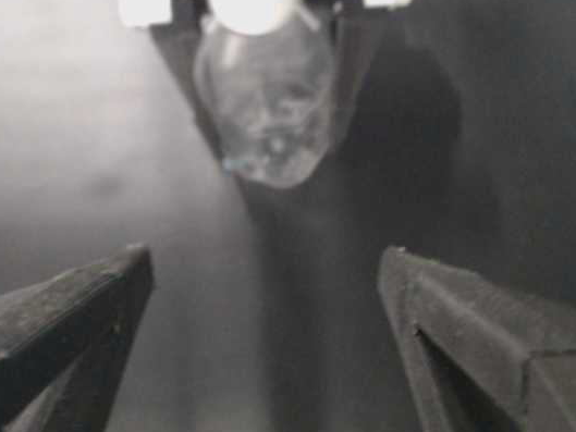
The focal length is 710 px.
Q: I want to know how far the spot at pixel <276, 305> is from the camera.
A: Roughly 41.8 centimetres.
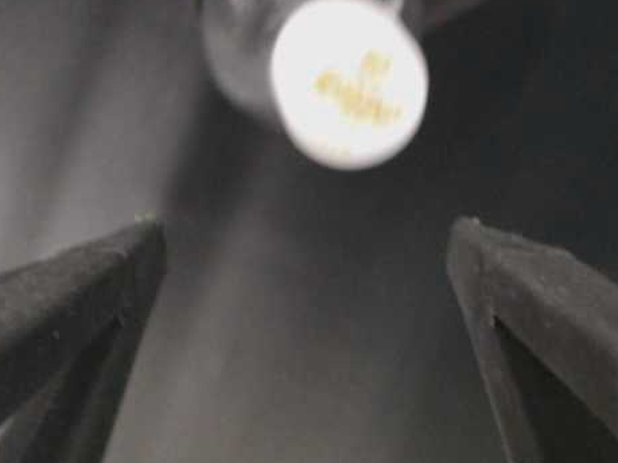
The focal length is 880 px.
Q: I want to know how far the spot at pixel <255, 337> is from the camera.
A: Roughly 41.5 centimetres.
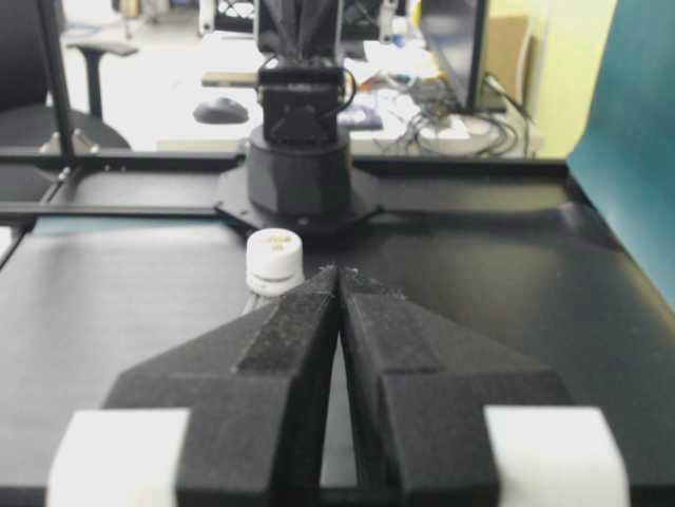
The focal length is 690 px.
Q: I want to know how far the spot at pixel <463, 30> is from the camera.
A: Roughly 106.4 centimetres.
